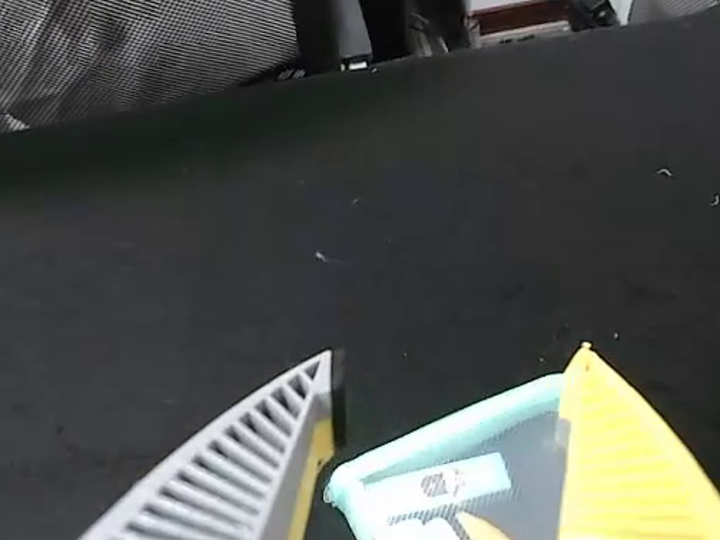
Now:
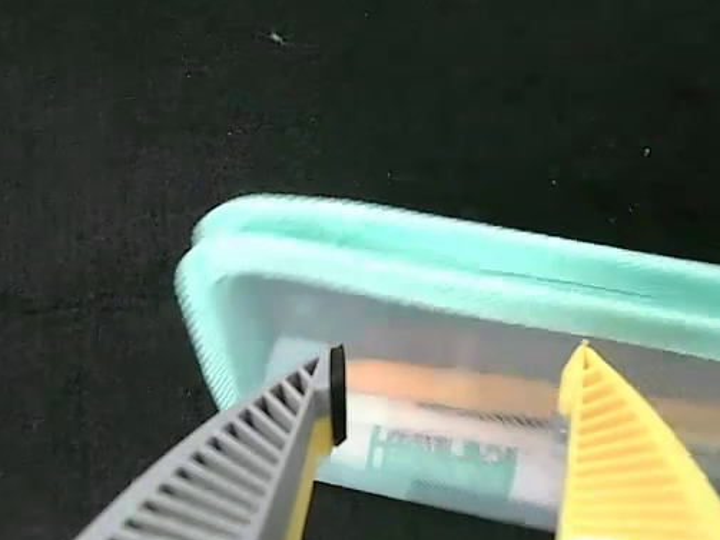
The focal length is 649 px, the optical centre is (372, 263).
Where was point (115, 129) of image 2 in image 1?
[188, 322]
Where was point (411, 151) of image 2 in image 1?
[426, 338]
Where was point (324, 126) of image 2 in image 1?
[355, 320]
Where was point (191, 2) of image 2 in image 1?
[256, 232]
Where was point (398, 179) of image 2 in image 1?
[415, 360]
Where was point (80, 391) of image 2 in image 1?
hidden
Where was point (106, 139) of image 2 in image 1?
[180, 329]
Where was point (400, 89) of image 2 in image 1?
[416, 293]
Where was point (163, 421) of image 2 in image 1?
out of view
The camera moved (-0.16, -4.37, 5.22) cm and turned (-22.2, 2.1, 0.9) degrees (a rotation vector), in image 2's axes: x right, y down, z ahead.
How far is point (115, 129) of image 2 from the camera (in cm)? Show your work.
Same point in image 1: (188, 322)
Lens distortion: small
Without the rotation = (188, 322) rotated by (22.2, -2.1, -0.9) degrees = (153, 67)
Shift in y = 67 - 129 = -62 px
Pixels from centre = 67 - 263 = -196 px
Depth = (focal length * move down - pixels from centre * move ahead) / shift = (649 * (-4.37) - (-196) * 5.22) / (-62) = (-2836.13 - (-1023.12)) / (-62) = -1813.01 / (-62) = 29.2 cm
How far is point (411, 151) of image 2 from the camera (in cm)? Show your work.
Same point in image 1: (426, 338)
Lens distortion: small
Without the rotation = (426, 338) rotated by (22.2, -2.1, -0.9) degrees = (402, 81)
Shift in y = 81 - 151 = -70 px
Pixels from centre = 81 - 263 = -182 px
Depth = (focal length * move down - pixels from centre * move ahead) / shift = (649 * (-4.37) - (-182) * 5.22) / (-70) = (-2836.13 - (-950.04)) / (-70) = -1886.09 / (-70) = 26.9 cm
